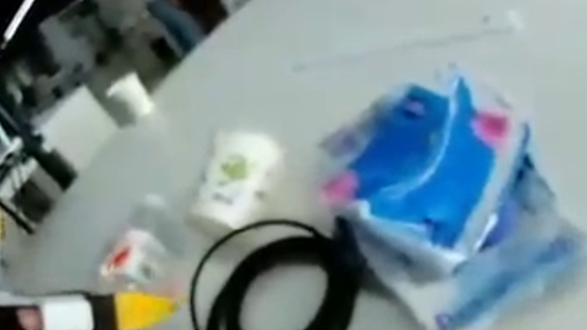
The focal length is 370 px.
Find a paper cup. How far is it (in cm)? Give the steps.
Pixel: (245, 163)
Opposite edges: (220, 232), (255, 132)
Apparent size = sqrt((255 - 220)^2 + (232 - 132)^2) = 106 px
Real size: about 8.5 cm
Distance from the camera = focal length * real size / apparent size = 370 * 8.5 / 106 = 29.7 cm
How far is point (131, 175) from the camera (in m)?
0.56
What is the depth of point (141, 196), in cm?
47.9
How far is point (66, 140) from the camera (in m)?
1.91
